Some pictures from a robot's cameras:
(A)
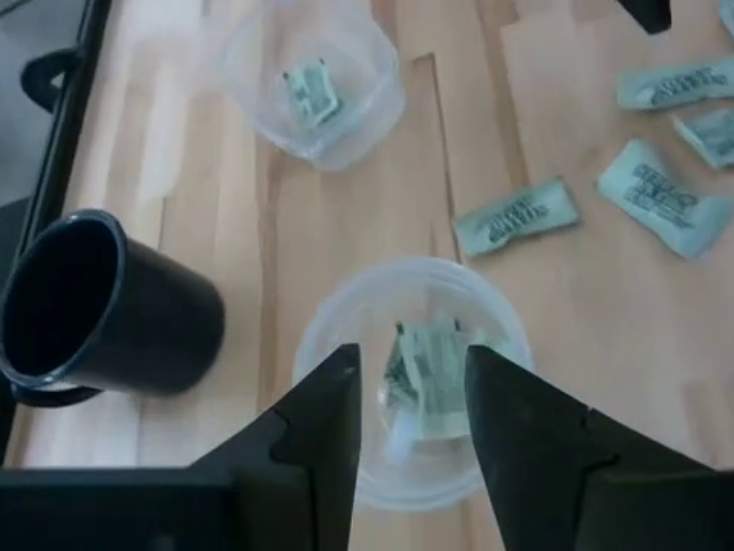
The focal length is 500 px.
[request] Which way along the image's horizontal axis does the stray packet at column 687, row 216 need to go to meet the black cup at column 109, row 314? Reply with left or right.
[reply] left
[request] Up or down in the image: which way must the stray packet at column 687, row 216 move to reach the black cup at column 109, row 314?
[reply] down
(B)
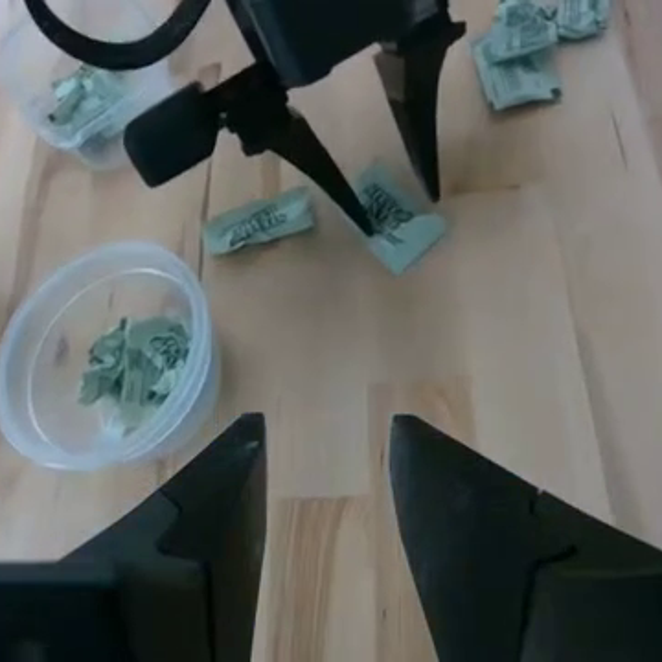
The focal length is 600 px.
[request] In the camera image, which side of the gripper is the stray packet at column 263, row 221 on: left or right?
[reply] left
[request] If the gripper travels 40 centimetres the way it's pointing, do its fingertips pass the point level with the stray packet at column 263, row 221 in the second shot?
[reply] yes
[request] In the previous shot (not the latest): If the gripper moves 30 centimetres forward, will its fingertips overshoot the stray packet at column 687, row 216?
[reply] yes
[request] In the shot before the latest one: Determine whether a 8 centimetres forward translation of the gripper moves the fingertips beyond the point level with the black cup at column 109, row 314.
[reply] no
